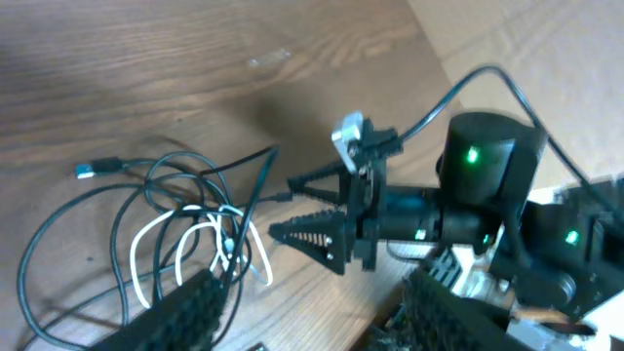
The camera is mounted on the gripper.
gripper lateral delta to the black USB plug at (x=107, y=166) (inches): left by 8
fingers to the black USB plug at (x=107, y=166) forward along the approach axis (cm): 22
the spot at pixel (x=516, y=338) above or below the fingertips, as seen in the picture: below
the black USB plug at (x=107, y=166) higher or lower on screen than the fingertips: higher
